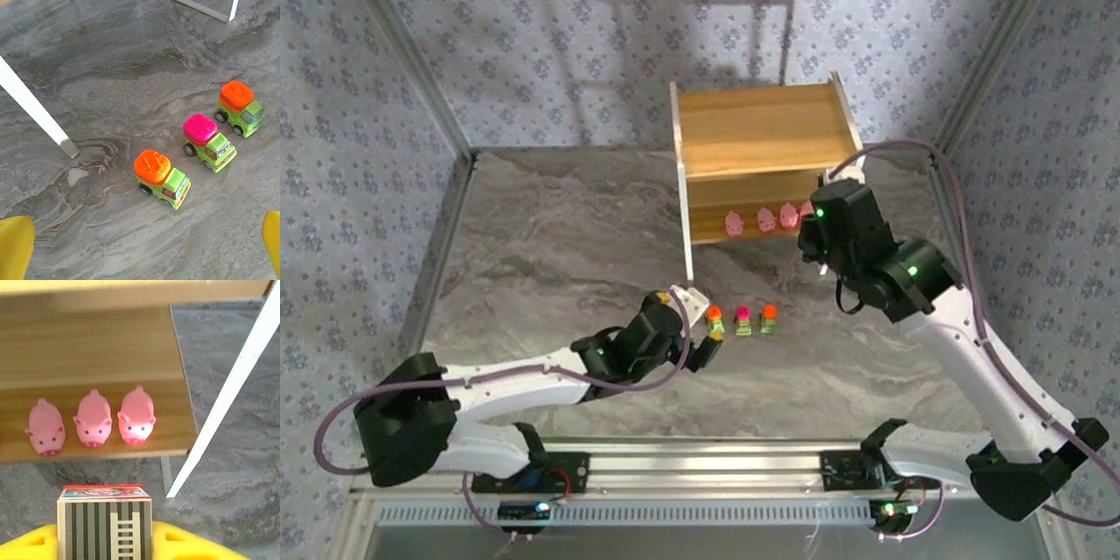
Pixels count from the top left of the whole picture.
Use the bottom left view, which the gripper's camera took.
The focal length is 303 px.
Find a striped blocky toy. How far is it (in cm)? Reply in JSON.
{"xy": [104, 541], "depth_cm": 7.7}
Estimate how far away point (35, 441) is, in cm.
25.8
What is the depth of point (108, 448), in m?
0.273
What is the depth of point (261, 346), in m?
0.148
